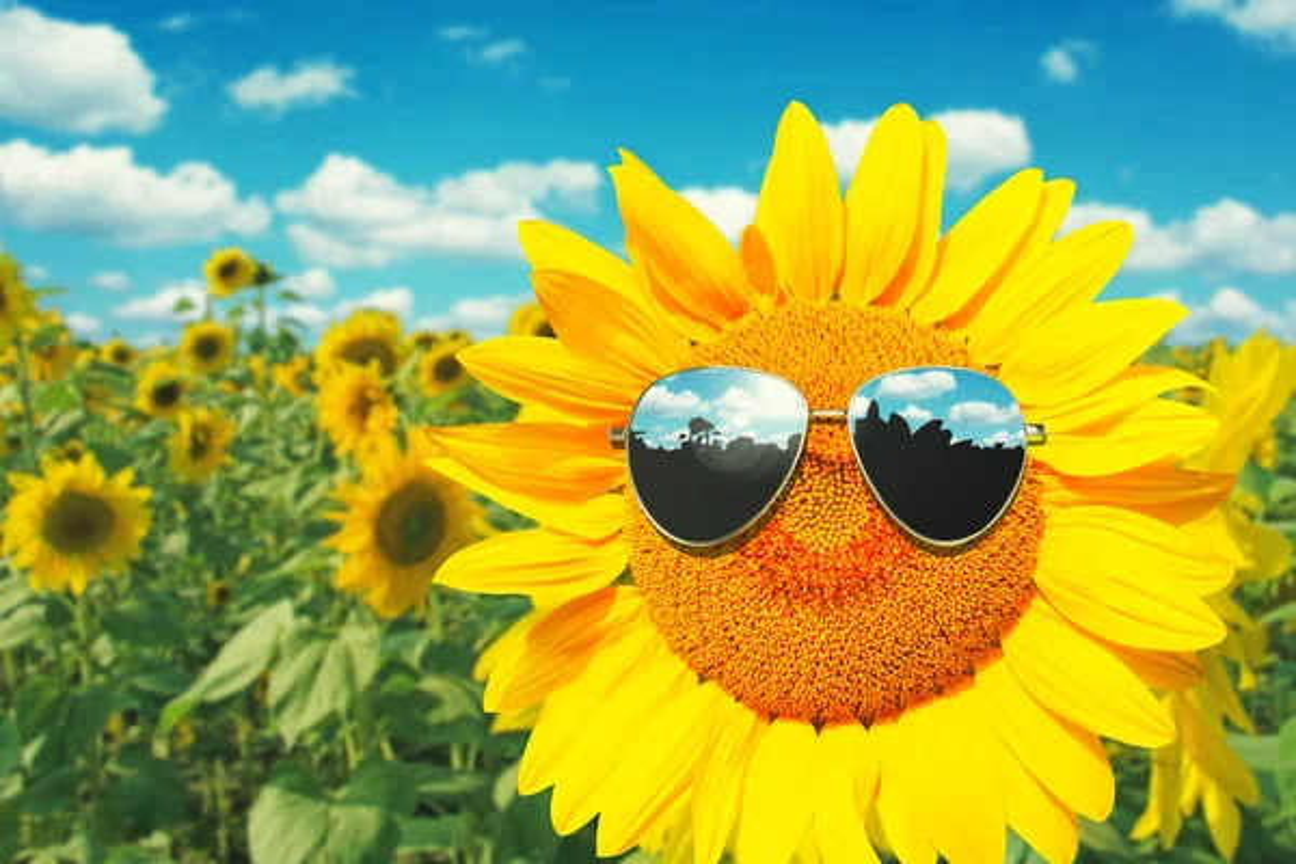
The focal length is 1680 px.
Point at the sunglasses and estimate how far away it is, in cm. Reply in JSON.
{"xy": [770, 420], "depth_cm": 53.1}
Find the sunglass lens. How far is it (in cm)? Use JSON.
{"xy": [713, 450], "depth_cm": 53.9}
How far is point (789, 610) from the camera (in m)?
0.543
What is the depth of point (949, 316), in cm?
56.9
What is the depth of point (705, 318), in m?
0.574
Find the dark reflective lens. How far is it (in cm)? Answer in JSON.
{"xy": [940, 450], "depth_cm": 53.6}
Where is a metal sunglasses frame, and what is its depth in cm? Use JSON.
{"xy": [832, 417], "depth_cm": 53.9}
